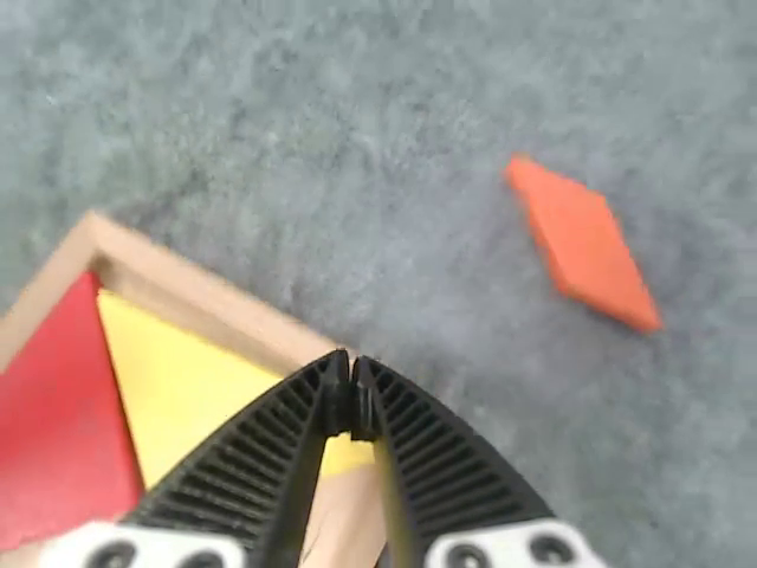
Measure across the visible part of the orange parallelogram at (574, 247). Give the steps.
True size ≈ 2.8 cm
Opposite edges: (547, 260), (619, 227)
Apparent size = √((619 − 547)² + (260 − 227)²) = 79 px
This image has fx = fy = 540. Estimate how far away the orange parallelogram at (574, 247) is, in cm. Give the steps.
Distance from the camera = focal length × true size / apparent size = 540 × 2.8 / 79 = 19.1 cm
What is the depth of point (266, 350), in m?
0.158
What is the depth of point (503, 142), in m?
0.195
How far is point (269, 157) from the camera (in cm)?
18.3
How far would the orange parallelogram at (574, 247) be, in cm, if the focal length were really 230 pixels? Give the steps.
Distance from the camera = focal length × true size / apparent size = 230 × 2.8 / 79 = 8.2 cm
